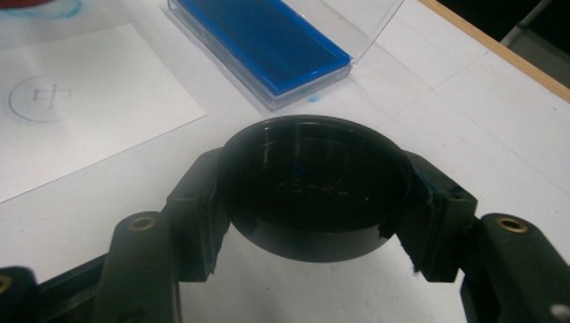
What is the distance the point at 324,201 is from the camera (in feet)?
0.346

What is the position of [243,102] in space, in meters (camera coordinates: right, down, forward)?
(-0.027, -0.041, 0.200)

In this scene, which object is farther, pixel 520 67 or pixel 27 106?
pixel 520 67

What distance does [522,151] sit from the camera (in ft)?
0.800

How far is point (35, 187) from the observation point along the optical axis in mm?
136

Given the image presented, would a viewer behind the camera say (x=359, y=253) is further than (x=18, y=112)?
No

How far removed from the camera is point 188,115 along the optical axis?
18.3 centimetres

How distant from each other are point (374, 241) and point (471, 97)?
0.842ft

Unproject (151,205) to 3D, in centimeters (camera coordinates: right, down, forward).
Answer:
(-6.6, 2.1, 14.5)

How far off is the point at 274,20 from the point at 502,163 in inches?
8.48

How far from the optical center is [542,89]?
0.317 metres

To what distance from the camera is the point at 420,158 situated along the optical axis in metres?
0.100

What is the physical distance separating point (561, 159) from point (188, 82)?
313mm

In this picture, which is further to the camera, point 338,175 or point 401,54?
point 401,54

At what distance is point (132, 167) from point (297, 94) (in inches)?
4.60

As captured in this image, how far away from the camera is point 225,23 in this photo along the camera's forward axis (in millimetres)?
223

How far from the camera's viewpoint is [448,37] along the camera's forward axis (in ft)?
1.111

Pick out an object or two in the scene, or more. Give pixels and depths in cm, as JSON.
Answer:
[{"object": "white paper sheet", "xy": [86, 115], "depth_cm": 16.5}, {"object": "hand-drawn blue circle", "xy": [42, 98], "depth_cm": 16.4}, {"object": "black cap", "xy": [316, 182], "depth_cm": 11.6}]
